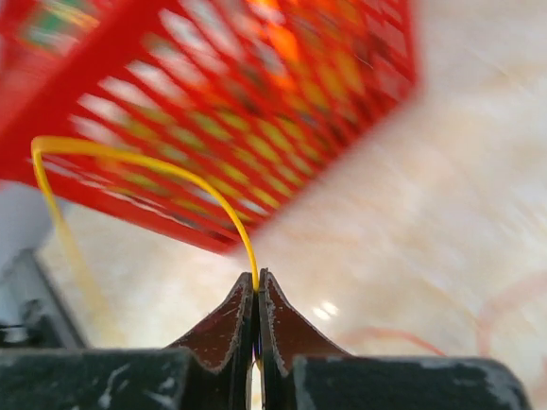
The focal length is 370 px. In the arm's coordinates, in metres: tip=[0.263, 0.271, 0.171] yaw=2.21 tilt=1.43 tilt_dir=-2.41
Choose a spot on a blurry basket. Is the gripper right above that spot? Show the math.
Blurry basket: at (248, 95)
Spot straight below the gripper: (378, 354)
Offset right in the image: about -0.027 m
Offset up in the image: about 0.153 m
Image right, in the arm's axes = (cos(yaw), sin(yaw)) = (cos(2.21), sin(2.21)) = (-0.597, 0.803)
Image up, in the arm's axes = (-sin(yaw), cos(yaw)) = (-0.803, -0.597)
Move = offset right * image right + offset up * image up = -0.027 * (-0.597, 0.803) + 0.153 * (-0.803, -0.597) = (-0.107, -0.113) m
Target = tip + move = (0.263, 0.271) + (-0.107, -0.113) = (0.156, 0.158) m
Length of the move = sqrt((-0.107)^2 + (-0.113)^2) = 0.156 m
Lined up (within 0.02 m)? 0.156 >= 0.02, so no
